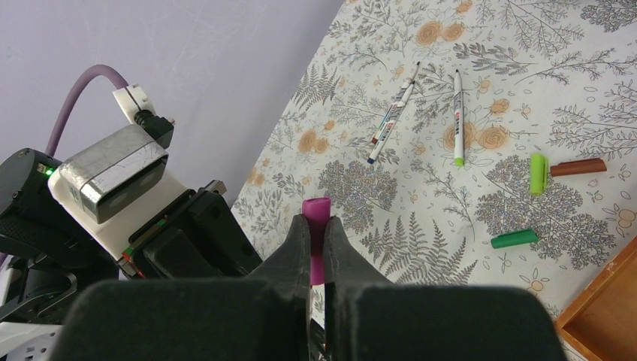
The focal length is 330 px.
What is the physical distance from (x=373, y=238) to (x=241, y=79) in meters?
0.422

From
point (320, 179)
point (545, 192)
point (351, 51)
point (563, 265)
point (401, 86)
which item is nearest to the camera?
point (563, 265)

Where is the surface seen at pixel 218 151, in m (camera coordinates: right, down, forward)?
(-0.219, -0.070, 0.695)

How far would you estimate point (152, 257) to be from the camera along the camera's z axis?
0.176 m

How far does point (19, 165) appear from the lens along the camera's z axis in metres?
0.203

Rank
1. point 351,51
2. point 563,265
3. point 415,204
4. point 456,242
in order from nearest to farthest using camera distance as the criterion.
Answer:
point 563,265 < point 456,242 < point 415,204 < point 351,51

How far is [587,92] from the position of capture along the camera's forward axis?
1.066 feet

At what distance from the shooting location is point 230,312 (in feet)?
0.107

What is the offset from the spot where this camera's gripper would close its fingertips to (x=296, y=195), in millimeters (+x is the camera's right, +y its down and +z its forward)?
(-44, 3, 431)

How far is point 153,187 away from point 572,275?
35.4 cm

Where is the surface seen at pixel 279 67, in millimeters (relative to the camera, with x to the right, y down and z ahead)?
(-89, -247, 685)

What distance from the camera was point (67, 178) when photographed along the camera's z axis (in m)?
0.145

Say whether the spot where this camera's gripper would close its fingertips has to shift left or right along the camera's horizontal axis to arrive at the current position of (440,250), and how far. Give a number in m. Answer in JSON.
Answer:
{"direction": "right", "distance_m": 0.140}

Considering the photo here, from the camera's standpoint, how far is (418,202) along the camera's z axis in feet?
1.367

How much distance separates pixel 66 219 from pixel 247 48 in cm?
51.0

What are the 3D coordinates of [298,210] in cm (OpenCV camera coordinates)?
(-3.9, 4.6, 56.6)

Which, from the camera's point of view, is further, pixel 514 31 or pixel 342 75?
pixel 342 75

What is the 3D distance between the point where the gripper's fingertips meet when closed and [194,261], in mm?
89

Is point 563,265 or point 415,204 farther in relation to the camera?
point 415,204

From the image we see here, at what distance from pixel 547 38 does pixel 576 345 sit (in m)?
0.318

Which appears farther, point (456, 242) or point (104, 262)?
point (456, 242)

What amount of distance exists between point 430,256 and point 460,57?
0.876ft

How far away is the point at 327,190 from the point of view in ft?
1.745

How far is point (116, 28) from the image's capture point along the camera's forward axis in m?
0.509

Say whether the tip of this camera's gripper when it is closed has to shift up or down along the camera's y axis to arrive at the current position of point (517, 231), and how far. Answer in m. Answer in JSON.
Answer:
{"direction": "down", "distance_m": 0.030}

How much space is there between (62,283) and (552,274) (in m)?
0.422

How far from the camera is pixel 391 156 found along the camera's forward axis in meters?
0.466
